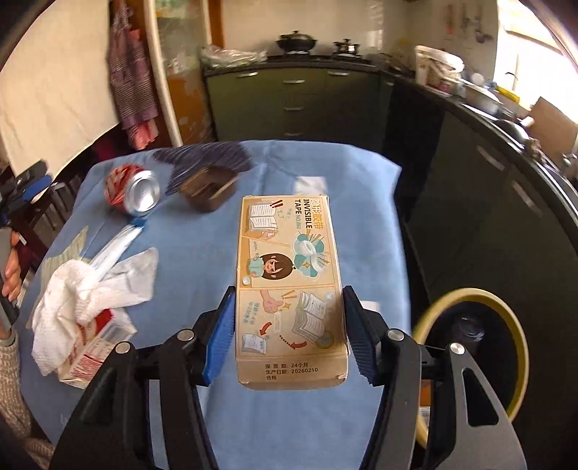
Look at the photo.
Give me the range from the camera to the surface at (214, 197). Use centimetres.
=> The depth is 25.8 cm.
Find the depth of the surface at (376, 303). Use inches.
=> The surface at (376, 303) sits about 7.3 in away.
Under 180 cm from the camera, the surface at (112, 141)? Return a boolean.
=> True
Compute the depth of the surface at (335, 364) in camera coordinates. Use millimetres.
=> About 92 mm from the camera.
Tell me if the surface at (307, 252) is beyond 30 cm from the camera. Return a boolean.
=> False
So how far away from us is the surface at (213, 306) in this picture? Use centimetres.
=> The depth is 19.2 cm.
